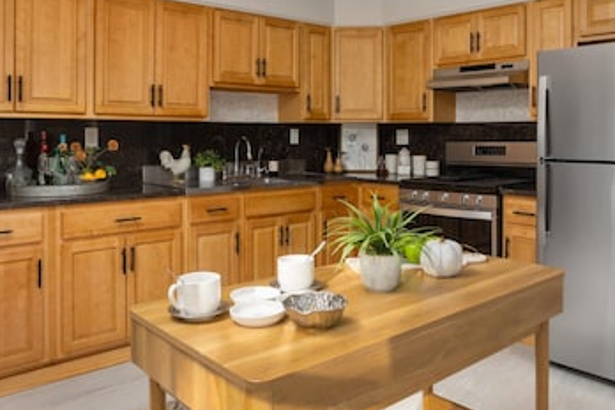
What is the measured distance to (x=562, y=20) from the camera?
345 cm

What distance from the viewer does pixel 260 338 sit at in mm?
1408

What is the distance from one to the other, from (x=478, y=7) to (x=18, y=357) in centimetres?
347

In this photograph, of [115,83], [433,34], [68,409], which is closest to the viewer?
[68,409]

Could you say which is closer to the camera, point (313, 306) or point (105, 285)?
point (313, 306)

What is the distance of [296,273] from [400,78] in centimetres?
309

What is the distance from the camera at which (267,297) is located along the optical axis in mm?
1662

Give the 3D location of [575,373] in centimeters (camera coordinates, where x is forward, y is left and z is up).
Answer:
(317, -145, -90)

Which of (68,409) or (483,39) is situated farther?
(483,39)

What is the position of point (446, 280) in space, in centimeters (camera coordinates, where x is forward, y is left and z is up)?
(190, -45, -24)

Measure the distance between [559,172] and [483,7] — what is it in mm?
1453

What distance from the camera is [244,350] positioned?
1337 mm

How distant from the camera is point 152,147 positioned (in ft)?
13.6

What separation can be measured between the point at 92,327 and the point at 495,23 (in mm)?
3124

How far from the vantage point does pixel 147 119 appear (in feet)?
12.3

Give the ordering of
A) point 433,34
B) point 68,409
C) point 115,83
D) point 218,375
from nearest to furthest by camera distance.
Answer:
point 218,375 → point 68,409 → point 115,83 → point 433,34

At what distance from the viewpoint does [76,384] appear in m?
3.23

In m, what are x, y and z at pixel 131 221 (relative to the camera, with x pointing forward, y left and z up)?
(3.40, 0.99, -0.08)

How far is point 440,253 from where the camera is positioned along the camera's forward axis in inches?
74.6

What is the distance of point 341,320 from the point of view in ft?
4.99

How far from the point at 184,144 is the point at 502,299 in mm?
3000

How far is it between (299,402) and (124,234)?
2357 millimetres
